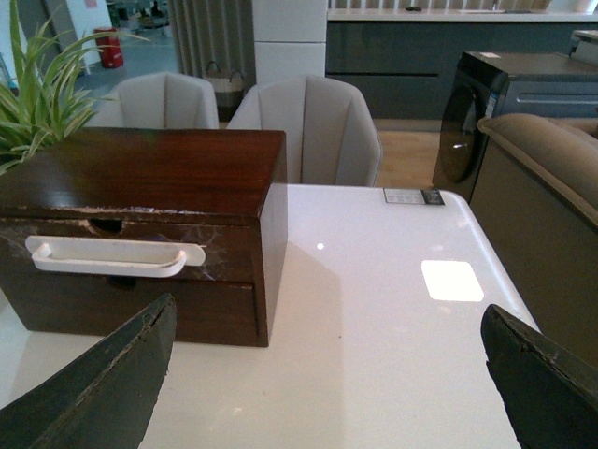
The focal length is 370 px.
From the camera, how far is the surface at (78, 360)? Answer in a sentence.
The surface at (78, 360) sits about 7.2 cm away.
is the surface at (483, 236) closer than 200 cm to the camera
Yes
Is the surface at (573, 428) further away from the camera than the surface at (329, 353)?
No
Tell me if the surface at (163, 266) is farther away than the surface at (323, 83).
No
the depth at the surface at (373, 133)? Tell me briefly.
Estimated at 99.6 cm.
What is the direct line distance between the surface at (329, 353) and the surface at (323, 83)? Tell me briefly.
roughly 76.7 cm
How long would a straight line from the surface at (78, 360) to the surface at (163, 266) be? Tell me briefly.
Looks like 33.6 cm.
